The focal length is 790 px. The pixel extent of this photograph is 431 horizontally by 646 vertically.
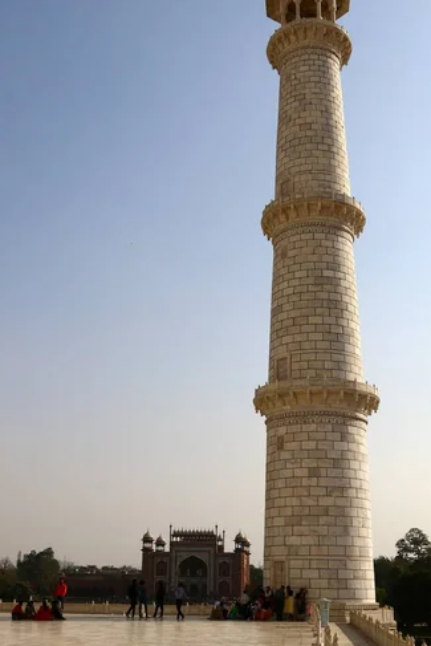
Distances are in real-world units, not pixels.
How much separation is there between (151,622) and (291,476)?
20.0 feet

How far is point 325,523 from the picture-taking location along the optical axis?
24.3m

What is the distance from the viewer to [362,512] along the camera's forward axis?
25077mm

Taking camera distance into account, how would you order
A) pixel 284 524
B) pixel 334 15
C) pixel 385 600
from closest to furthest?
1. pixel 284 524
2. pixel 334 15
3. pixel 385 600

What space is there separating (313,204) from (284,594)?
12.8m

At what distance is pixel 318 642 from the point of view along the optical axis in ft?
53.1

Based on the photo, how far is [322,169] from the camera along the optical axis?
91.7ft

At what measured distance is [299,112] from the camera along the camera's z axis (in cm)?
2882

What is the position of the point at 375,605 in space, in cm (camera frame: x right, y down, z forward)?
(503, 886, 2467)

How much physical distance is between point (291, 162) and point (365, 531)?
1300 cm

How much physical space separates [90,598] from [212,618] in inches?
2125

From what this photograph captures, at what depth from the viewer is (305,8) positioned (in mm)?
31595

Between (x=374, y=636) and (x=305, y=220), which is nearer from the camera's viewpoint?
(x=374, y=636)

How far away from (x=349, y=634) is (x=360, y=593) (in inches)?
192

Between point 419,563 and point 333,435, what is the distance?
50.6 m

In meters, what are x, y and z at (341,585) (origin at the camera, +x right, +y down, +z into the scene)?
(3.83, 7.98, 23.95)

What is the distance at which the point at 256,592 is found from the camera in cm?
2567

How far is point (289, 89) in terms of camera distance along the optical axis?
29494mm

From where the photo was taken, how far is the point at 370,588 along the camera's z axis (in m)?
25.0

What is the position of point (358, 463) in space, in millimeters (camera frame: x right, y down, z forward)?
(4633, 4546, 25498)

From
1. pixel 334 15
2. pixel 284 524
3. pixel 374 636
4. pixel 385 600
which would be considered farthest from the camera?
pixel 385 600

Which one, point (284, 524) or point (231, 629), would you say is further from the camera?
point (284, 524)

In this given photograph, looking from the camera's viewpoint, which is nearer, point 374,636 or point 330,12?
point 374,636
